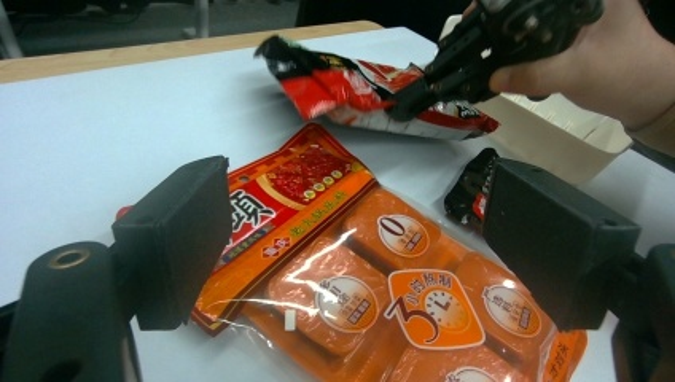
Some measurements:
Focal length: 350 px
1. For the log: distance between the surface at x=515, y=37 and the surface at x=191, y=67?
11.9 inches
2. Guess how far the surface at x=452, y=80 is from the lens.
10.2 inches
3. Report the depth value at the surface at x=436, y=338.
7.2 inches
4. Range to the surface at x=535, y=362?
7.5 inches
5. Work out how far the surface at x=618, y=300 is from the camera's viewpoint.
2.7 inches
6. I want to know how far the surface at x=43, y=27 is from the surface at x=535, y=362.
83.7 inches
